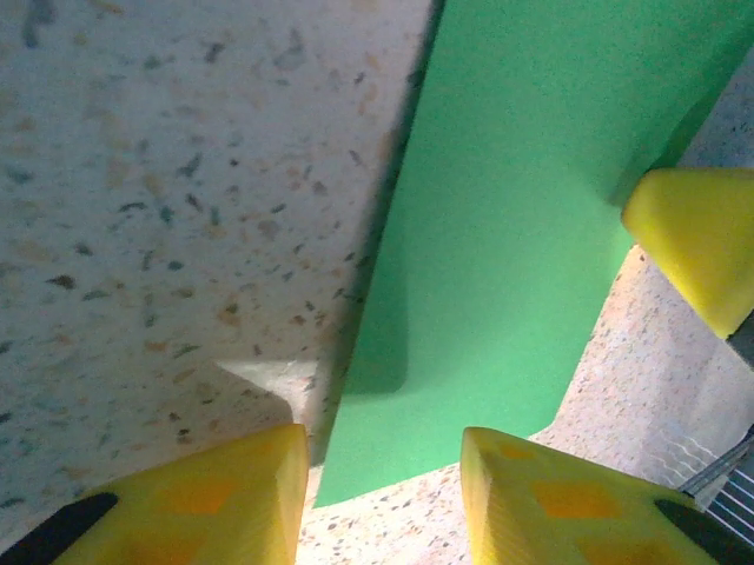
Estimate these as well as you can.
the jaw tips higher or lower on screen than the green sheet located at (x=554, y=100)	Lower.
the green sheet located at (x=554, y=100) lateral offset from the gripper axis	Right 3.4 cm.
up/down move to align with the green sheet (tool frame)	Up 6.4 cm.
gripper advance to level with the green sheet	3.1 cm.
